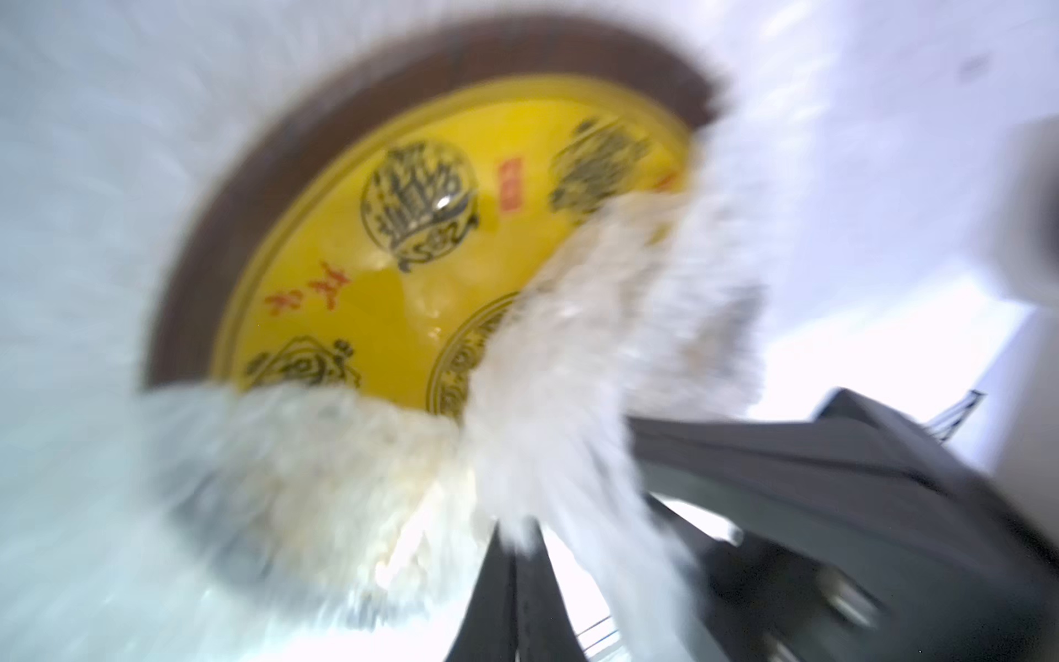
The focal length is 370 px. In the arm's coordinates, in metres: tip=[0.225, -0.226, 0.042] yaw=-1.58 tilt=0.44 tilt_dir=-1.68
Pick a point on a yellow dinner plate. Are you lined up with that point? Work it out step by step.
Yellow dinner plate: pixel (401, 258)
Going straight down, the gripper lands at: (486, 455)
Error right in the image ≈ -0.016 m
Error up in the image ≈ 0.063 m
Image right, in the arm's axes = (cos(yaw), sin(yaw)) = (cos(-1.58), sin(-1.58)) = (-0.009, -1.000)
Image up, in the arm's axes = (-sin(yaw), cos(yaw)) = (1.000, -0.009)
Move = error right × image right + error up × image up = -0.016 × (-0.009, -1.000) + 0.063 × (1.000, -0.009) = (0.063, 0.015) m
New position = tip + move = (0.225, -0.226) + (0.063, 0.015) = (0.288, -0.211) m
Distance to move = √(0.063² + 0.015²) = 0.065 m
Lined up (within 0.02 m)? 0.065 ≥ 0.02, so no
